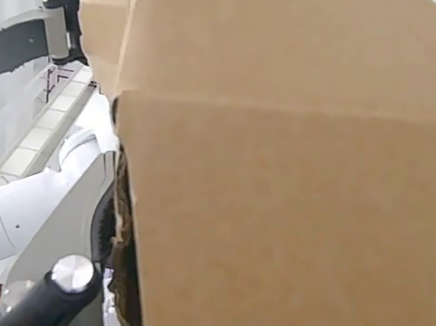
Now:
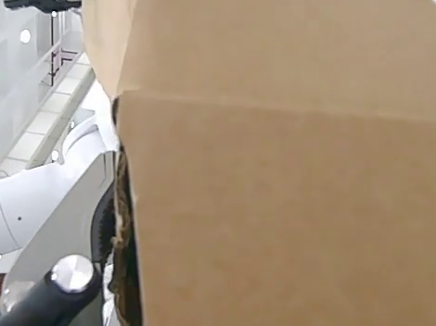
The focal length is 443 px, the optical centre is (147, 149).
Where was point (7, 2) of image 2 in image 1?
moved
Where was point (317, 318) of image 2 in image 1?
moved
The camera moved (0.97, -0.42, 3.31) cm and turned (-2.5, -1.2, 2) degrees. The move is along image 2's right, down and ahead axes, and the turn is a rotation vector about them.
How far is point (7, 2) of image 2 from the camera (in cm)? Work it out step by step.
Same point in image 1: it moved, so can't triangulate
Depth by eye ≈ 21.4 cm
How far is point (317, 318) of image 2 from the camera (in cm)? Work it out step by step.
Same point in image 1: it moved, so can't triangulate
Depth by eye ≈ 5.6 cm
